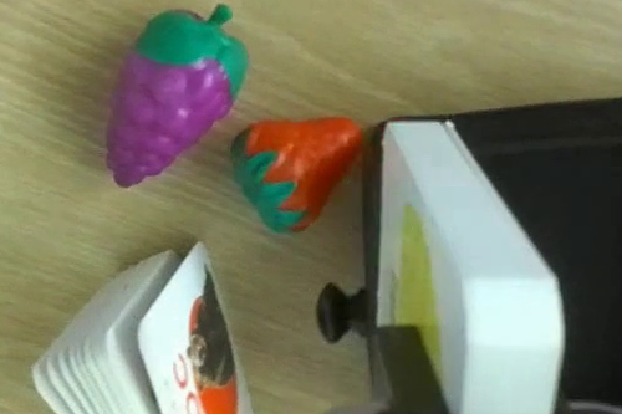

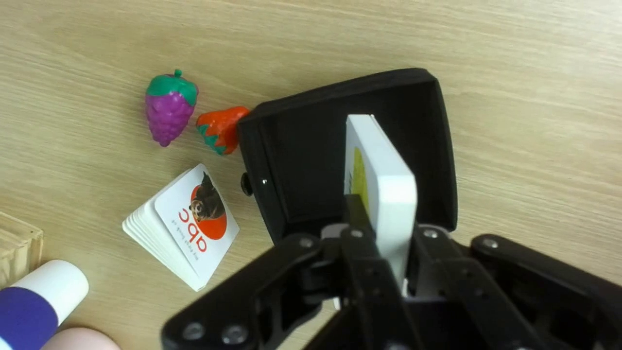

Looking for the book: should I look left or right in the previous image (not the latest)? Right
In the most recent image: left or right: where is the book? Left
